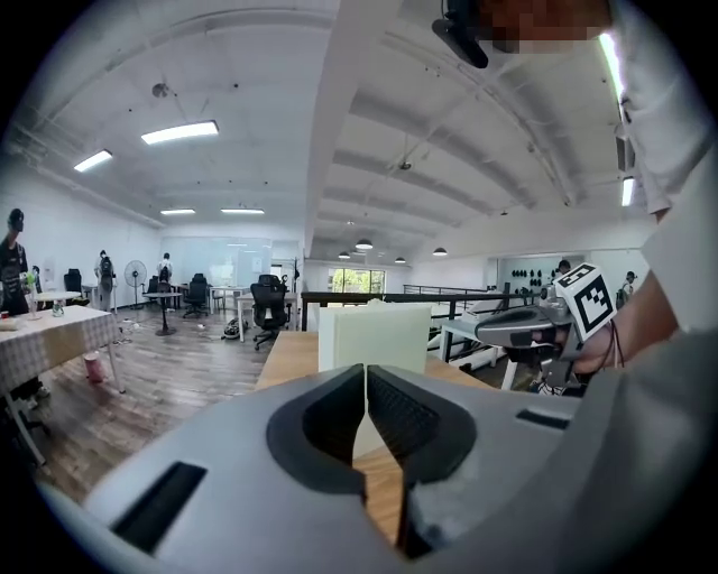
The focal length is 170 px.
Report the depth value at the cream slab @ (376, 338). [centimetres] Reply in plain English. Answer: From the viewpoint of this photo, the cream slab @ (376, 338) is 28 centimetres away.
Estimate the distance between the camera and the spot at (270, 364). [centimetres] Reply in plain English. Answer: In this image, the depth of the spot at (270, 364) is roughly 62 centimetres.
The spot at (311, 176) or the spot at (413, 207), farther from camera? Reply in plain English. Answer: Of the spot at (311, 176) and the spot at (413, 207), the more distant from the viewpoint is the spot at (413, 207).
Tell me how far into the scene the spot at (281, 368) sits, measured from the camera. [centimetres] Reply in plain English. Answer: Looking through the camera, the spot at (281, 368) is about 61 centimetres away.
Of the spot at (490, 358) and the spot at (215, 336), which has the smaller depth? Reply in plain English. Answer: Checking the spot at (490, 358) against the spot at (215, 336), the one with less depth is the spot at (490, 358).
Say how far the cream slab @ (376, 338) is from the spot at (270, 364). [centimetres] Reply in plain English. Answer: As the crow flies, the cream slab @ (376, 338) to the spot at (270, 364) is 59 centimetres.
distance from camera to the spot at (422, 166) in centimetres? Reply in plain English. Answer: From the viewpoint of this photo, the spot at (422, 166) is 323 centimetres away.
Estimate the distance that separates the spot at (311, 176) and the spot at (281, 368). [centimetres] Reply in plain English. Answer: The Euclidean distance from the spot at (311, 176) to the spot at (281, 368) measures 170 centimetres.
